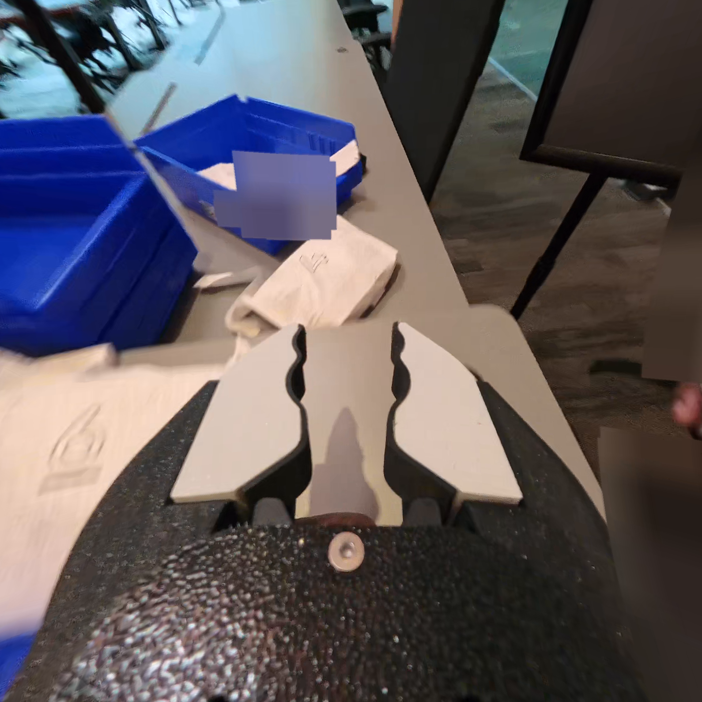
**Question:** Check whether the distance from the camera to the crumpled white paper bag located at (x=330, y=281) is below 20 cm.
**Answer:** no

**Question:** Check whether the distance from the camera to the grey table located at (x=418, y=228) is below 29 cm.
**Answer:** no

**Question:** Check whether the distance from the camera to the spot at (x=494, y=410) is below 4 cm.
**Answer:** no

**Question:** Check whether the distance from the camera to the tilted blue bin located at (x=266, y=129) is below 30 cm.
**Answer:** no

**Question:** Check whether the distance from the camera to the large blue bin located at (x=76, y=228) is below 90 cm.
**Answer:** yes

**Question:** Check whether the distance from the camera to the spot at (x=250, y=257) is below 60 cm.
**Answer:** yes

